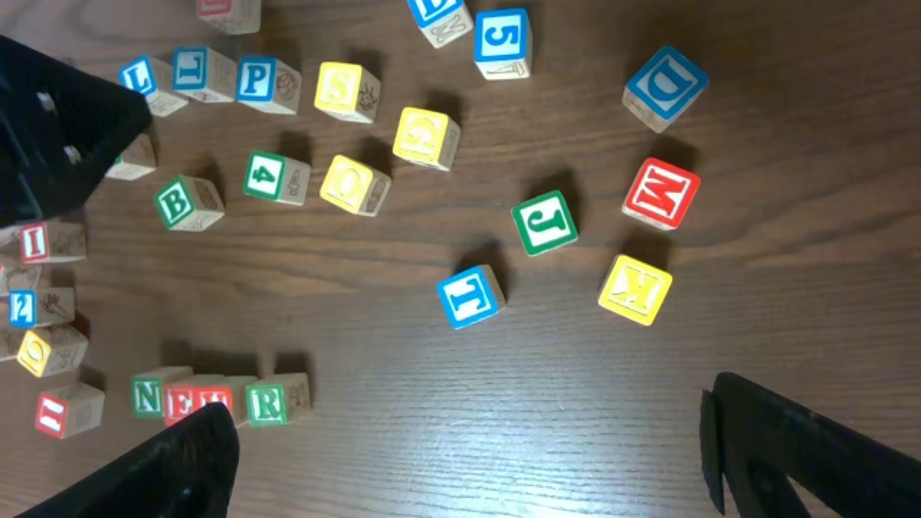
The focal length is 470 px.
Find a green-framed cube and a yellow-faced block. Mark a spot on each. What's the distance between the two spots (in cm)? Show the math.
Green-framed cube: at (544, 223), depth ≈ 26.4 cm
Yellow-faced block: at (638, 282), depth ≈ 25.0 cm
Gap across the image ≈ 5.8 cm
Depth gap = 26.4 − 25.0 = 1.4 cm
Straight-line distance = √(gap across the image² + depth gap²) = √(5.8² + 1.4²) = 6.0 cm
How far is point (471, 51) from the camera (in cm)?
30.4
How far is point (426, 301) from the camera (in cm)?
31.4
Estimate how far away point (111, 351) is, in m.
0.392
